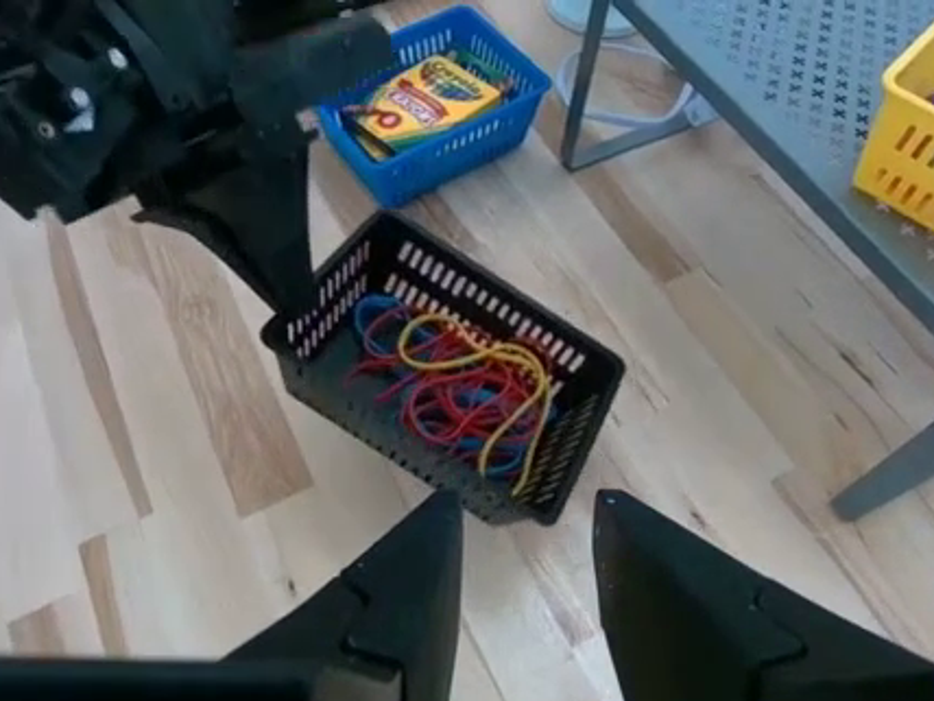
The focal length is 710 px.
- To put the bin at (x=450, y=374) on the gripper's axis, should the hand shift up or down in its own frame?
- Move the gripper down.
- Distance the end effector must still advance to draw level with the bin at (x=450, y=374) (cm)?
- 27.9 centimetres.
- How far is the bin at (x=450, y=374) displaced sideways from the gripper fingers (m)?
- Around 0.018 metres to the left.
